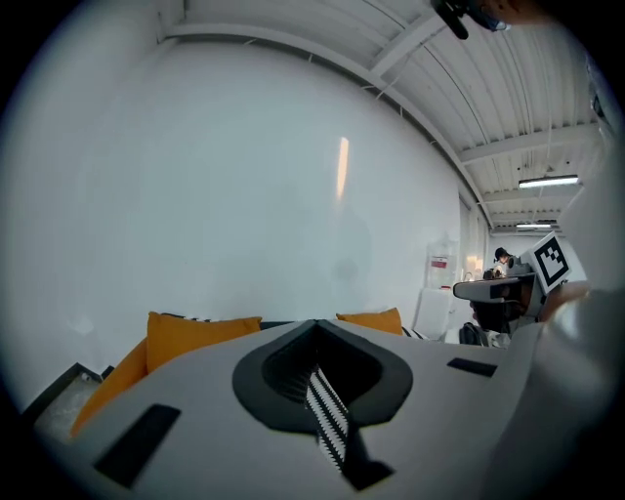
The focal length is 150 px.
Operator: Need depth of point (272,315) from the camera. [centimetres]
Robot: About 73.5 cm
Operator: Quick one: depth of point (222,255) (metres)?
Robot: About 0.644 m
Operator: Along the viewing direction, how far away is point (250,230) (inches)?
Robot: About 27.2 in
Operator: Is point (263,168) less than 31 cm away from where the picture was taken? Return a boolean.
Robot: False
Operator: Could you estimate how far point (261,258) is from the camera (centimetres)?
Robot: About 71.5 cm
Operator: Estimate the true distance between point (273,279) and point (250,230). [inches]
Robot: About 10.8 in
